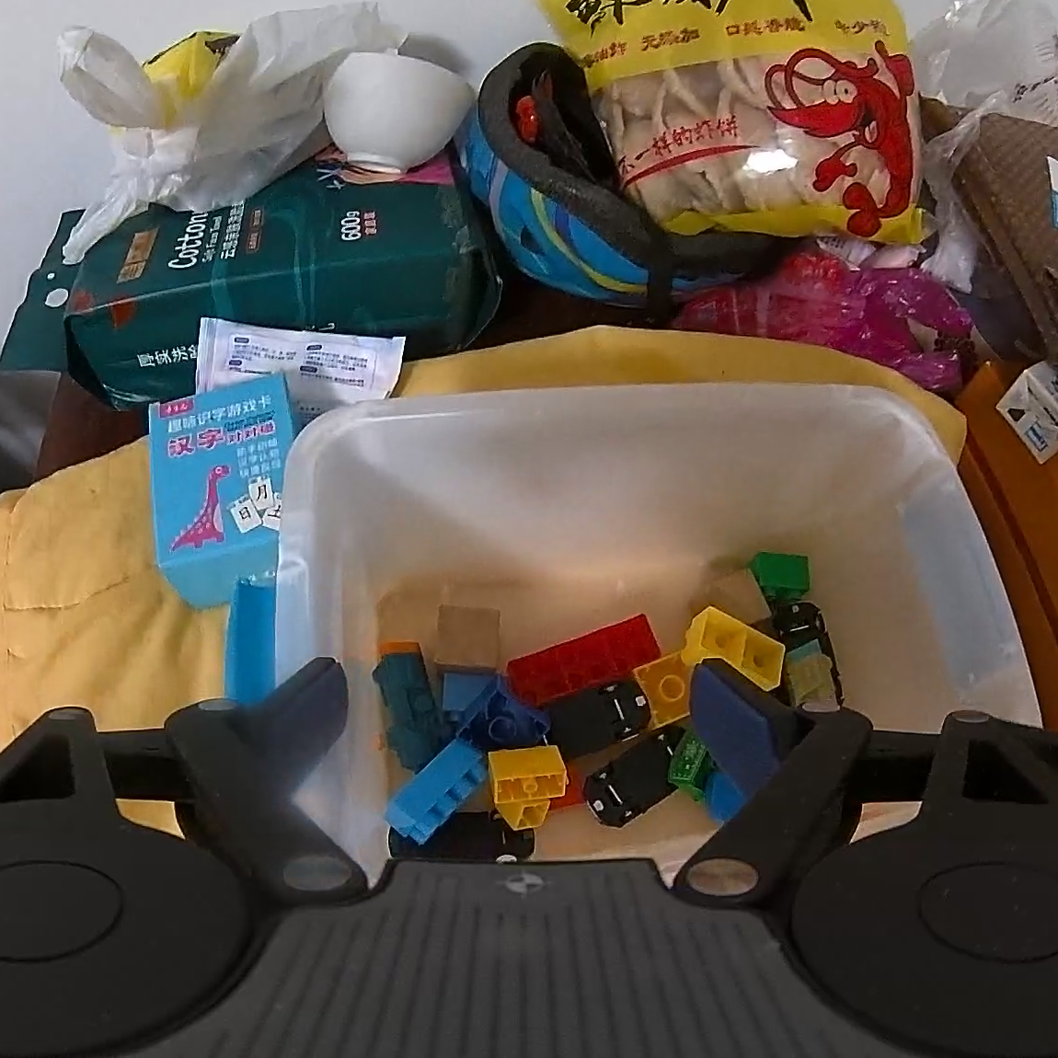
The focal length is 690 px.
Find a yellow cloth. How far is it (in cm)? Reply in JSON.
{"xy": [81, 619], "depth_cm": 30.6}
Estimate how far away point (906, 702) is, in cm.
27.8
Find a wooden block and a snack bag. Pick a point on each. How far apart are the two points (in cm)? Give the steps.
Wooden block: pixel (464, 627), depth: about 32.5 cm
Snack bag: pixel (730, 17), depth: about 33.4 cm
Difference across the image: about 40.1 cm
Depth difference = 33.4 - 32.5 = 0.9 cm
Total distance = sqrt(difference across the image^2 + depth difference^2) = sqrt(40.1^2 + 0.9^2) = 40.1 cm
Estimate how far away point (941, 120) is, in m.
0.332
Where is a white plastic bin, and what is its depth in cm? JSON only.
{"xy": [576, 511], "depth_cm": 31.6}
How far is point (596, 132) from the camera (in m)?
0.412
